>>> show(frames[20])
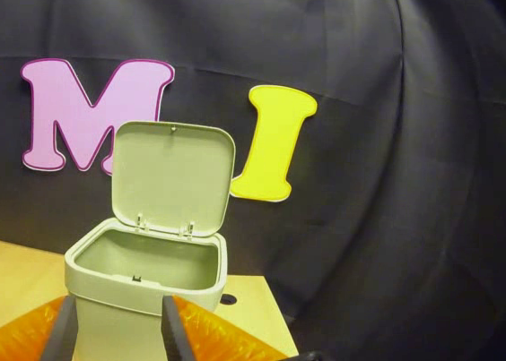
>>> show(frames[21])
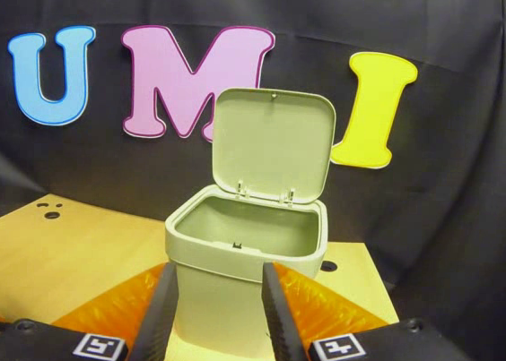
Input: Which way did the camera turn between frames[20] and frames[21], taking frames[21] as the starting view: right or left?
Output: Right
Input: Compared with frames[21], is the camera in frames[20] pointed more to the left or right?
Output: Right
